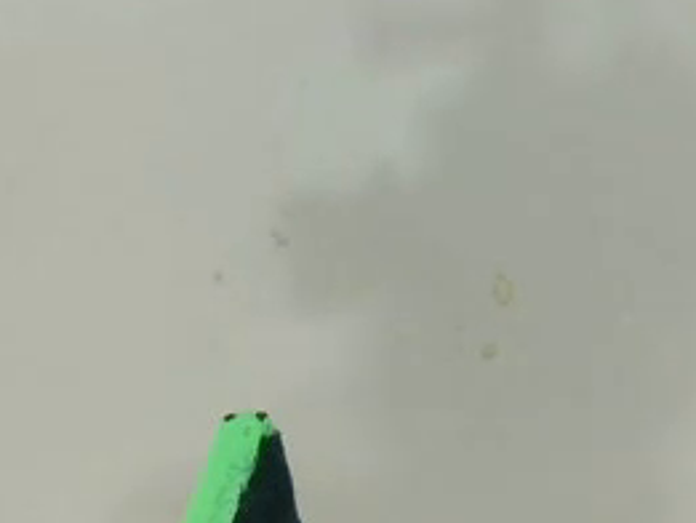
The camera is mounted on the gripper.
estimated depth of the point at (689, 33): 29.9 cm.
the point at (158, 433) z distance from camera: 34.5 cm.
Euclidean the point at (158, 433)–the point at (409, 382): 9.3 cm.
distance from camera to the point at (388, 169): 31.7 cm.
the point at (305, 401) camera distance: 33.8 cm.
